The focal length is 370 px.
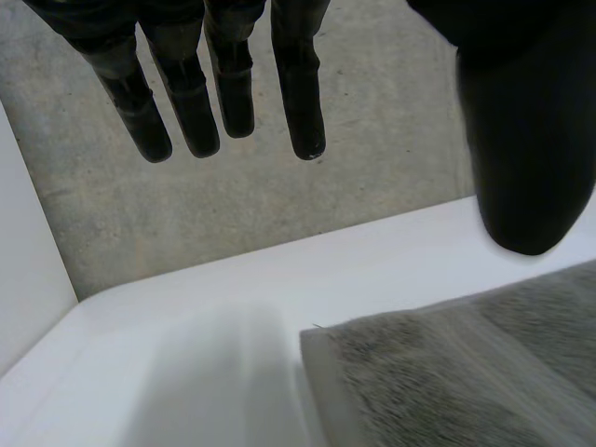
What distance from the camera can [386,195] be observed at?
1.750 ft

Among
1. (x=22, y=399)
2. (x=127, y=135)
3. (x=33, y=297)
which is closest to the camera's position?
(x=22, y=399)

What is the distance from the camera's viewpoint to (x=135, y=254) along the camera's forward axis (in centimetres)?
49.1

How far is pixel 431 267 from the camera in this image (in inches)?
14.61

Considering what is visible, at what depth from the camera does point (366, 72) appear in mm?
492

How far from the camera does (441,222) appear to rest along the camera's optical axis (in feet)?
1.573

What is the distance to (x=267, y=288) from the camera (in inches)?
15.19

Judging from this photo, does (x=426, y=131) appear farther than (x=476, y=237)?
Yes

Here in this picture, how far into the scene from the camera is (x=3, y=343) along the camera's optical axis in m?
0.334

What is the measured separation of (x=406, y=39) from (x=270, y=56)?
187 millimetres

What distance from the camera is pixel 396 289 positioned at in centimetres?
34.4

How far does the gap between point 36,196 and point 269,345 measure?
363mm

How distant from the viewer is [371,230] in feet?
1.647

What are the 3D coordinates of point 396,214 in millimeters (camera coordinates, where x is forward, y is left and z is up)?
(541, -144, 18)

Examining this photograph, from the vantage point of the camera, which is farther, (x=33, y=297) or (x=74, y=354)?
(x=33, y=297)

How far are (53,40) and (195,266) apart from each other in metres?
0.318

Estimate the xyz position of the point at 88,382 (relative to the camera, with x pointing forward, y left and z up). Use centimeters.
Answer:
(27.5, 16.0, -11.8)

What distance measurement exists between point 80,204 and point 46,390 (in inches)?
10.21

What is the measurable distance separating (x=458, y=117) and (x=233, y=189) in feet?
1.119

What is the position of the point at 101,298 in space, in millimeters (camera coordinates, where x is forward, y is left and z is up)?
(453, 246, -90)

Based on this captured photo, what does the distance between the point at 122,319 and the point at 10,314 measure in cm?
10.2

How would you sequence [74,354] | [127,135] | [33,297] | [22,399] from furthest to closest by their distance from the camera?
1. [127,135]
2. [33,297]
3. [74,354]
4. [22,399]

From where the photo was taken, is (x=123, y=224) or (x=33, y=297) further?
(x=123, y=224)
